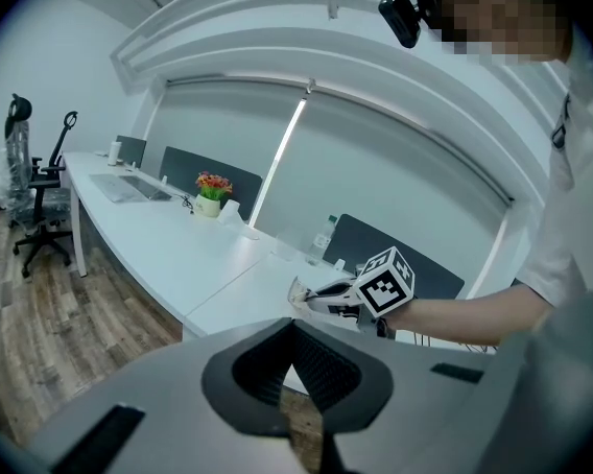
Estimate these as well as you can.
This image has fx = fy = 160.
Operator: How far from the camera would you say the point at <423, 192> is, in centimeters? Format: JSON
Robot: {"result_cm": 82.6}
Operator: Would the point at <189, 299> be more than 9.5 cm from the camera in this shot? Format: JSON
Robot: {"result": true}
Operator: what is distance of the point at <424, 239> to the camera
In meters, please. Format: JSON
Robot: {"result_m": 0.861}
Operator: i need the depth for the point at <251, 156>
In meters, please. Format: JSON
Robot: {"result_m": 1.022}
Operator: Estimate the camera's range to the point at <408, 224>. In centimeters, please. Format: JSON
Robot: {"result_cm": 87.4}
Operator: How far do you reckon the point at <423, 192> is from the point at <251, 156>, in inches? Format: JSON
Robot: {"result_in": 45.9}
